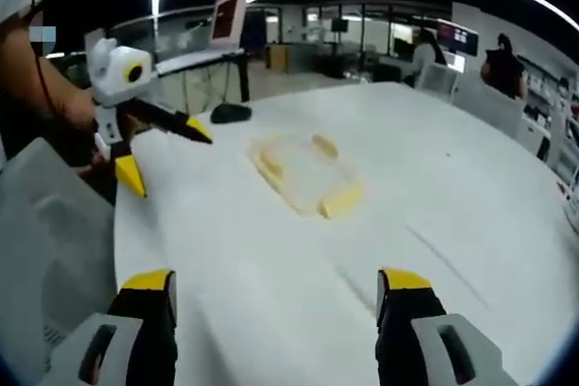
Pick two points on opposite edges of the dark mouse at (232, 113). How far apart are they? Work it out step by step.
Real size ≈ 9.5 cm
Endpoints: (211, 113), (251, 113)
Size in pixels = 251 − 211 = 40 px
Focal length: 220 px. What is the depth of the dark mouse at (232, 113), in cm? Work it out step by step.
Distance from the camera = focal length × real size ÷ size in pixels = 220 × 9.5 ÷ 40 = 52.2 cm
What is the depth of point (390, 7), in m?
3.629
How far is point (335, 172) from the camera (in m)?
0.317
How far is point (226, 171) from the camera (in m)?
0.329
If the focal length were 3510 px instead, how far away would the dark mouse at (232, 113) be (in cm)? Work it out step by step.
Distance from the camera = focal length × real size ÷ size in pixels = 3510 × 9.5 ÷ 40 = 833.6 cm
